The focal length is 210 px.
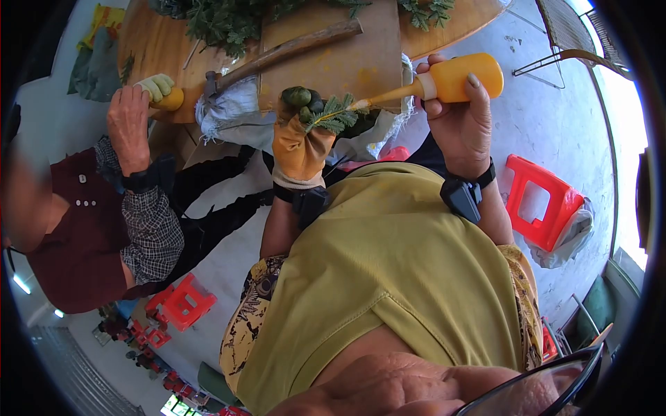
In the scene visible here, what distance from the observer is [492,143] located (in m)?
0.83

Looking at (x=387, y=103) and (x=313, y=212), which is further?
(x=313, y=212)

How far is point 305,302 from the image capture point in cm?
20.3

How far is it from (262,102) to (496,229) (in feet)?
1.35

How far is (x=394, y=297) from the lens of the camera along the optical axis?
16.8cm

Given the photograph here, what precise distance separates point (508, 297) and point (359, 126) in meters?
0.60

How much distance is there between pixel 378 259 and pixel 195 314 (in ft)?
7.42

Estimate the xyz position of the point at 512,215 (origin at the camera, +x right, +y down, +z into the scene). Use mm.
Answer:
(921, 70, 758)

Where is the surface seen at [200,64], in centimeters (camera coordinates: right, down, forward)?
(-26.3, -28.7, 32.2)

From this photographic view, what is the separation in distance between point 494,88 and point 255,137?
47.3cm

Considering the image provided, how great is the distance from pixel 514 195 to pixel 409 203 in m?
0.93

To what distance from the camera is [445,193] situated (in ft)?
0.73

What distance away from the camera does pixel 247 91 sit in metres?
0.32

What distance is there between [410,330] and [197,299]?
225.8cm

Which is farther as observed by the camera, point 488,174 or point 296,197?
point 296,197

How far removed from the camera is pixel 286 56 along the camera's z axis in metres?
0.26

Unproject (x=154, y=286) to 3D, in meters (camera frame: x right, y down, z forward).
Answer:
(-0.493, 0.244, 0.427)

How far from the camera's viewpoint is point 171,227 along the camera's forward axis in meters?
0.31

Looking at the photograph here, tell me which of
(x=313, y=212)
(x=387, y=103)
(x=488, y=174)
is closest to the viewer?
(x=488, y=174)

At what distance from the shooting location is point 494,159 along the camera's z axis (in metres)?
0.86

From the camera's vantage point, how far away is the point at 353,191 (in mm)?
338

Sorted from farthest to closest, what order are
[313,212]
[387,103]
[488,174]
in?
1. [313,212]
2. [387,103]
3. [488,174]
